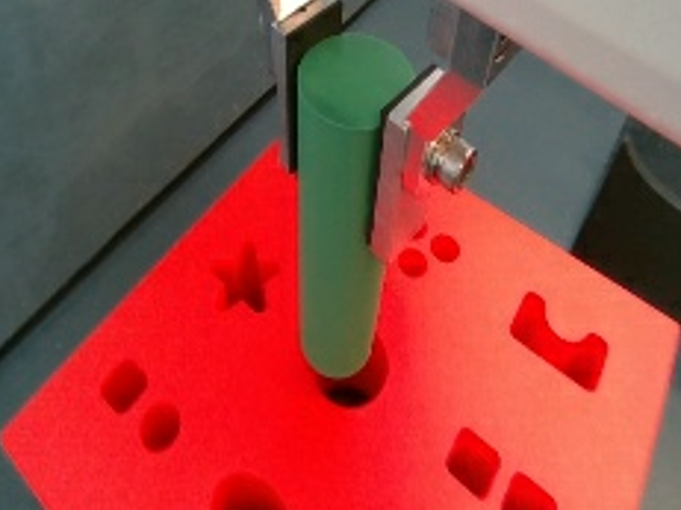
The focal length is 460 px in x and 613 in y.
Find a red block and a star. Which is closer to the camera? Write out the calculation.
Red block: pixel (482, 484), depth: about 20.7 cm
Star: pixel (246, 278), depth: about 26.0 cm
Depths: 20.7 < 26.0
Closer to the camera: red block
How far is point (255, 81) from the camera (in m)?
0.380
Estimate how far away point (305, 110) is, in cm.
12.4
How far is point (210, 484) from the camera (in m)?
0.190
